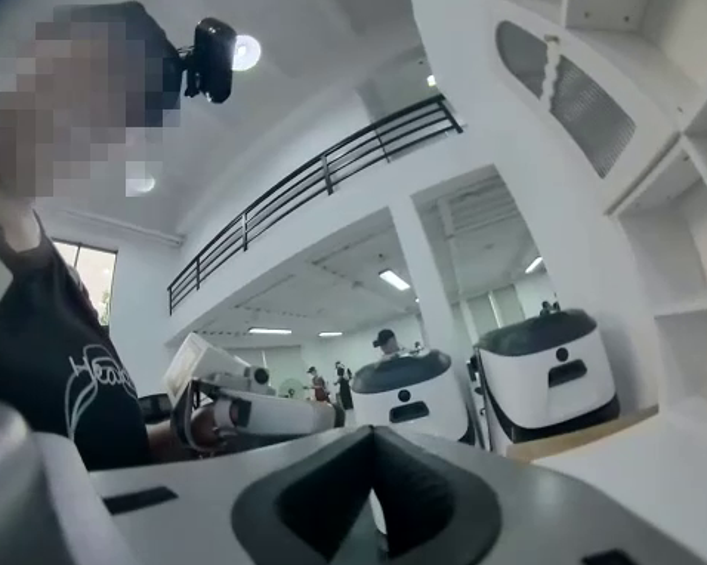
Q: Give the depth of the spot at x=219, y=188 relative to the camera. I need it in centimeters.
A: The depth is 404.3 cm.
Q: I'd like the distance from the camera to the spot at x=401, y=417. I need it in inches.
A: I'd say 31.7 in.
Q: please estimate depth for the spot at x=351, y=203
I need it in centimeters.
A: Roughly 217.1 cm from the viewpoint.
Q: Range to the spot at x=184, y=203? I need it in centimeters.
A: Depth: 417.4 cm.
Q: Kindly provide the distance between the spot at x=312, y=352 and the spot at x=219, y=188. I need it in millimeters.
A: Roughly 4912 mm in a straight line.
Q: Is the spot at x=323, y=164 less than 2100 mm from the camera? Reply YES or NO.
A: NO
